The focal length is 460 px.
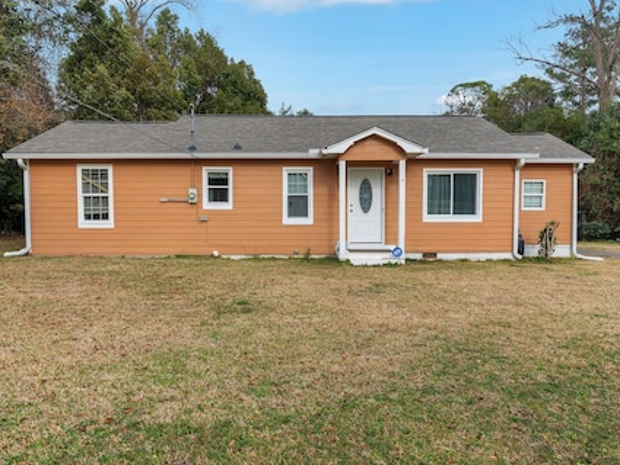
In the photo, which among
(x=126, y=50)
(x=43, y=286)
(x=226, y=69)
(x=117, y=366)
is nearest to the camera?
(x=117, y=366)

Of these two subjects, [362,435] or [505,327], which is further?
[505,327]

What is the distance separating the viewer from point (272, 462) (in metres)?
2.72

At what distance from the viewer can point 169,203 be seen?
11.3m

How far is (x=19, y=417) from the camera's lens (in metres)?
3.25

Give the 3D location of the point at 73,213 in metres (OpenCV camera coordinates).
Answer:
(-5.71, -0.46, 11.14)

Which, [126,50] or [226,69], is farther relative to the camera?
[226,69]

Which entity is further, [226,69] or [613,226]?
[226,69]

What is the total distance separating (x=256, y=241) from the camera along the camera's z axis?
11355 millimetres

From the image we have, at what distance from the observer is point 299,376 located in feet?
13.1

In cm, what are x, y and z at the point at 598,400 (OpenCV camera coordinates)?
(223, 130, 356)

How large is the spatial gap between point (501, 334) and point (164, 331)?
3.84 metres

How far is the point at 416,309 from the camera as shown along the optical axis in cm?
638

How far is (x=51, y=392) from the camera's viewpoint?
3659 millimetres

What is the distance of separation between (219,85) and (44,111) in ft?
49.1

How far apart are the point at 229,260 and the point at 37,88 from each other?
38.0 feet

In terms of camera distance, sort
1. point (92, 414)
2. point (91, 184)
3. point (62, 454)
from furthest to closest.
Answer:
point (91, 184)
point (92, 414)
point (62, 454)

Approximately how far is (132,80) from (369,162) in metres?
14.4

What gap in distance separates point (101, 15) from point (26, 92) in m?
7.27

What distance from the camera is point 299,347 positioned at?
15.6 feet

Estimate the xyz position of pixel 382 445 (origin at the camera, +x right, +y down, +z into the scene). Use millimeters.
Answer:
(457, 1336, 2899)

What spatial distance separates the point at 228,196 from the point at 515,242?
7.16 metres

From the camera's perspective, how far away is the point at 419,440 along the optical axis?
2947 mm
